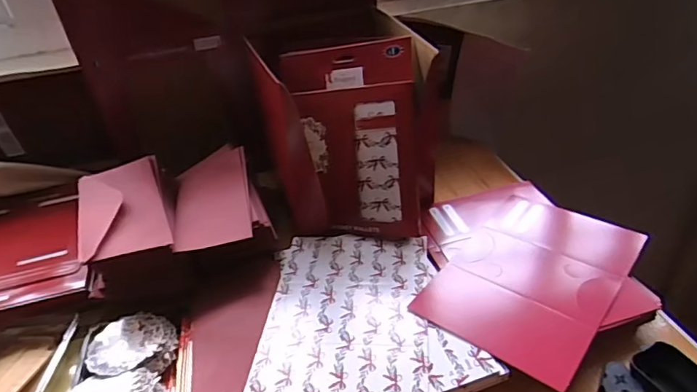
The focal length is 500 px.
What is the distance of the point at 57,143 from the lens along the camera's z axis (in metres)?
0.78

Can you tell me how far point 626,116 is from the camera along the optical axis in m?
1.46

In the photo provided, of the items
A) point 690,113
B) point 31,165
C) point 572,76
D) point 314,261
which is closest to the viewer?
point 314,261

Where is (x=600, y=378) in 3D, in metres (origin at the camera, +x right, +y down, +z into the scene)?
(0.243, 0.176, 0.473)

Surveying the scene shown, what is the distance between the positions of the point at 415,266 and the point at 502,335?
0.13 meters

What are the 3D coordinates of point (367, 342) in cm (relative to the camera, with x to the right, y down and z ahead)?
(2.0, 15.1, 51.3)

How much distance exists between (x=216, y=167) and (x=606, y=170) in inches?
53.88

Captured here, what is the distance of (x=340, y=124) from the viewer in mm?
637

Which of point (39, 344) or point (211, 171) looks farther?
point (211, 171)

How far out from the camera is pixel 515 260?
596 millimetres

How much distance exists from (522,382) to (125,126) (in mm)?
644

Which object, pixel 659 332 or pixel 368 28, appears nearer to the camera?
pixel 659 332

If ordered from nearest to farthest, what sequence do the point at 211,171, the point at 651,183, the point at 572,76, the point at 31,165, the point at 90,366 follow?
the point at 90,366 < the point at 211,171 < the point at 31,165 < the point at 651,183 < the point at 572,76

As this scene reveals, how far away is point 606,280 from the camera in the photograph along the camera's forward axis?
540 millimetres

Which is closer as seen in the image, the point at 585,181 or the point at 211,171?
the point at 211,171

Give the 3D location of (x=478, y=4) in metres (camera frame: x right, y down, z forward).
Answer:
(0.227, -0.333, 0.885)

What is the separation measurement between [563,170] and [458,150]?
106.1cm

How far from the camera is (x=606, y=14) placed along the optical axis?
4.692 feet

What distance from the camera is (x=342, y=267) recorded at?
0.61 metres

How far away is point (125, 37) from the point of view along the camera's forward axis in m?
0.70

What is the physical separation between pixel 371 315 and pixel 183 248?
23.2 cm

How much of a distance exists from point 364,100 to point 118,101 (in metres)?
0.38

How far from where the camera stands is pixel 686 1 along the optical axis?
1.20 m
